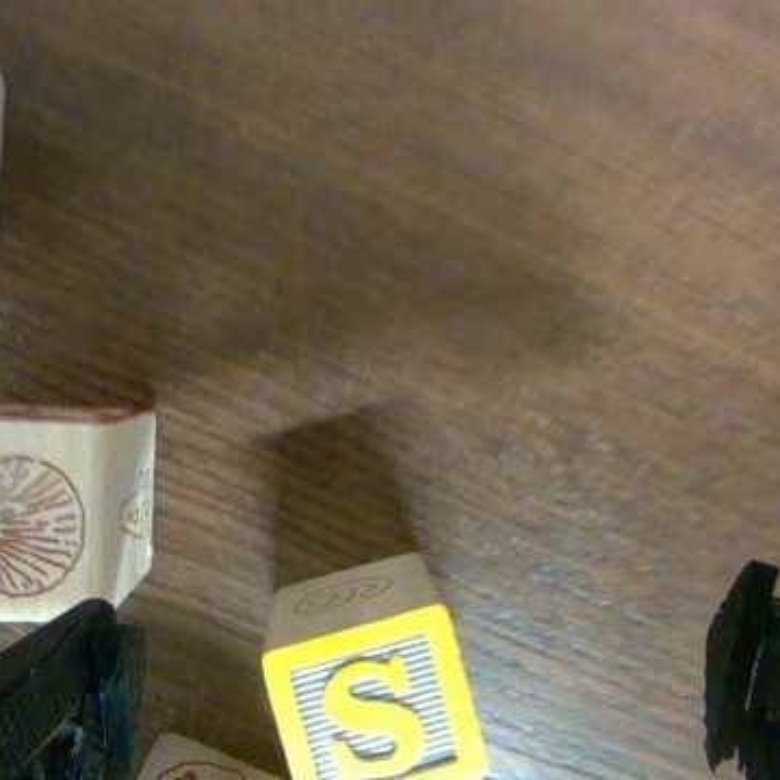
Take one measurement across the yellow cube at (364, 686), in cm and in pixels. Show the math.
Actual size ≈ 3.1 cm
Edge pixels: (275, 710), (459, 661)
Apparent size = √((459 - 275)² + (710 - 661)²) = 190 px
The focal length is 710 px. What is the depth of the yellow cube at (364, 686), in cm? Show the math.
Distance from the camera = focal length · actual size / apparent size = 710 · 3.1 / 190 = 11.6 cm
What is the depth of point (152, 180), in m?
0.143
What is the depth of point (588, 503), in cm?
15.5
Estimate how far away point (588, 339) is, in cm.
15.4
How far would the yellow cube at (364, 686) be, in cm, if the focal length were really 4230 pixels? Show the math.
Distance from the camera = focal length · actual size / apparent size = 4230 · 3.1 / 190 = 69.0 cm
